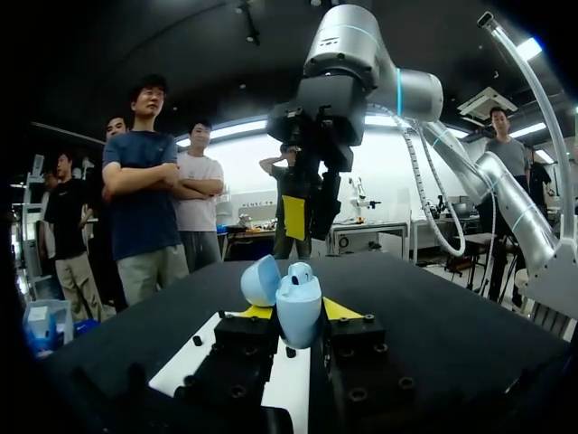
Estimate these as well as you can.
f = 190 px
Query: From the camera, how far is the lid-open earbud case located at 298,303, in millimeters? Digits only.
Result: 91
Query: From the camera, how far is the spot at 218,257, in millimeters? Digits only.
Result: 1305
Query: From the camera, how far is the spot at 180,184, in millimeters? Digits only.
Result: 1047
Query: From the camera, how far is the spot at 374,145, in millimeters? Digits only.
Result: 2946
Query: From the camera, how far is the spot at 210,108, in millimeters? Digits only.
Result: 2835
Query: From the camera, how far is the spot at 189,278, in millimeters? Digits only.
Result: 493
